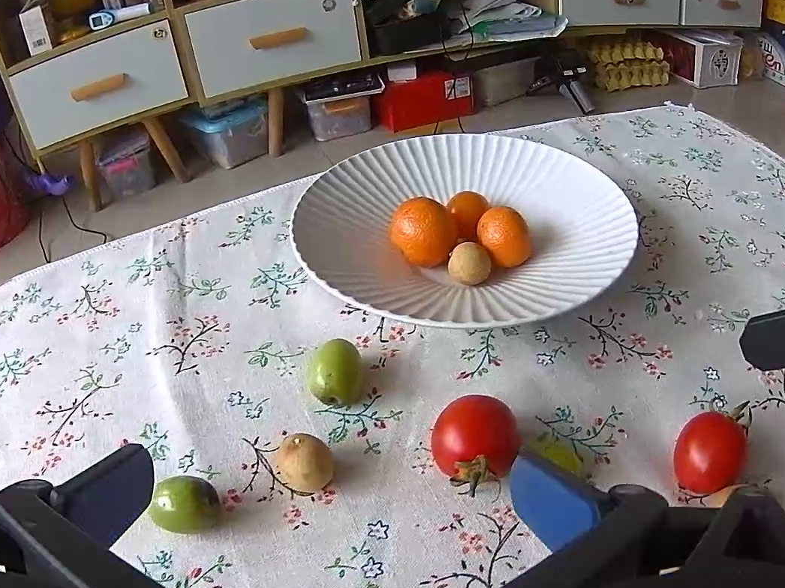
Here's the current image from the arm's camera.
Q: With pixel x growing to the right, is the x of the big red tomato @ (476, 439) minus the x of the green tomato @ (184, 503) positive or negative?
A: Positive
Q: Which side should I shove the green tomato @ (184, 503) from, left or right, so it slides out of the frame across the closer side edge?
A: Right
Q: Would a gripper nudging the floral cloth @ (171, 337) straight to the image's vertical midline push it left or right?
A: Right
